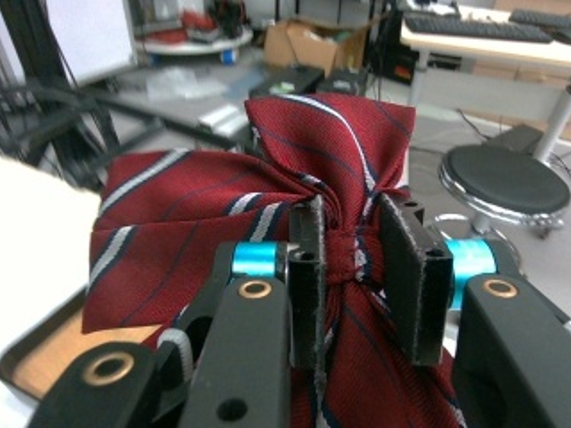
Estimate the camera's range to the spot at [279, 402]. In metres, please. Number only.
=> 0.05
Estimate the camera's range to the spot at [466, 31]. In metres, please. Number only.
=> 1.12
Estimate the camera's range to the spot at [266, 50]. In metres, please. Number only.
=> 2.55
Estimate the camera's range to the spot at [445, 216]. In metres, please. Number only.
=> 1.31
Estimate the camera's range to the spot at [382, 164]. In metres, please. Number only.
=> 0.11
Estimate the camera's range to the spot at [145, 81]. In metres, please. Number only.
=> 2.37
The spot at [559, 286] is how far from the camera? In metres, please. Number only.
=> 1.23
